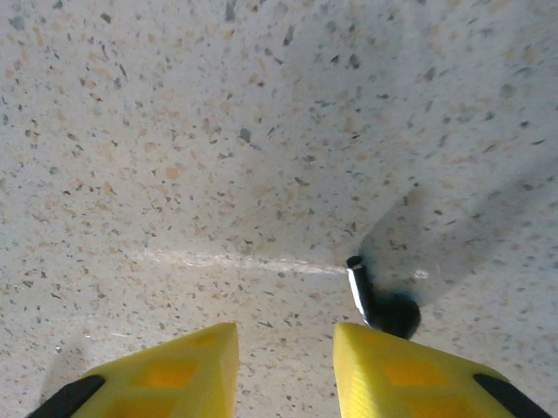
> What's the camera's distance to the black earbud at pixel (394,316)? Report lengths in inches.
4.3 in
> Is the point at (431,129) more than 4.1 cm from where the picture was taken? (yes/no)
yes
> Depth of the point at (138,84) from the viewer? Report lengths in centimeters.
9.7 cm
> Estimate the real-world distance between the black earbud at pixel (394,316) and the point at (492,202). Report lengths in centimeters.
4.5 cm
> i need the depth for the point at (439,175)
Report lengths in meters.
0.094 m
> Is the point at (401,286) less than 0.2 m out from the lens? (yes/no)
yes
